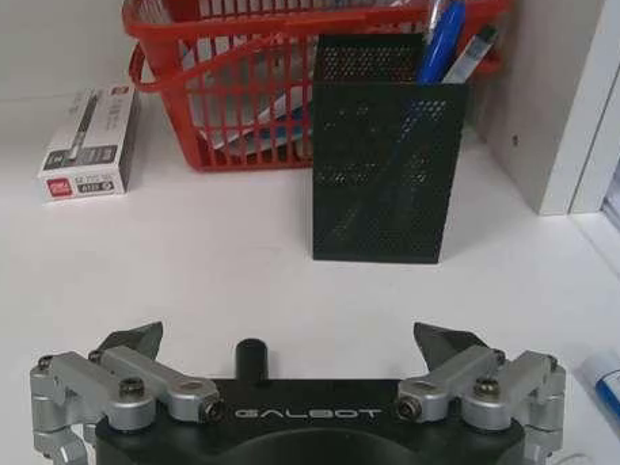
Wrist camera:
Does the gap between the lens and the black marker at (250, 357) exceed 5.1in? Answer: Yes.
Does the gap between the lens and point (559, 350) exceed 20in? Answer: No.
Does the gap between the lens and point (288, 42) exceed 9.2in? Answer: Yes.
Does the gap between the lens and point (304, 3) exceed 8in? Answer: Yes.
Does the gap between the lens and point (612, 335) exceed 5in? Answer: Yes.
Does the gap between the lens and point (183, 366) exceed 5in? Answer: Yes.
